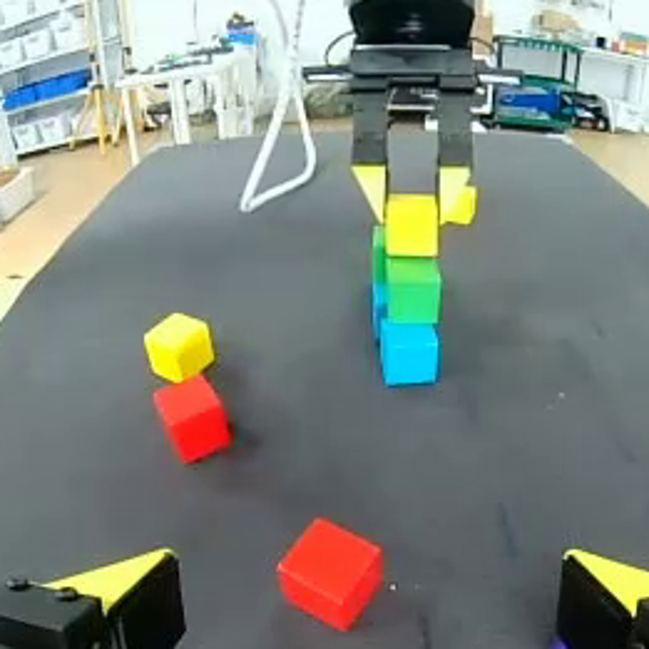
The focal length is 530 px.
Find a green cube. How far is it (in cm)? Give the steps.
Position in the image: (414, 279)
Edges: (414, 259), (414, 322)
Size in the image = 322 − 259 = 63 px
True size ≈ 3.7 cm
Depth = focal length × true size ÷ size in the image = 530 × 3.7 ÷ 63 = 31.1 cm
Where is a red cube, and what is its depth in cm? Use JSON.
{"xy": [192, 416], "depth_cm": 25.3}
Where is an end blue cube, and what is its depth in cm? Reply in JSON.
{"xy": [409, 344], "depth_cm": 30.2}
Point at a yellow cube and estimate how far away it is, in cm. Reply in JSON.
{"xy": [182, 341], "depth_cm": 29.9}
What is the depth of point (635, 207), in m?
0.568
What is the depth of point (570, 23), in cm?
372.3
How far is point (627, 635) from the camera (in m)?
0.069
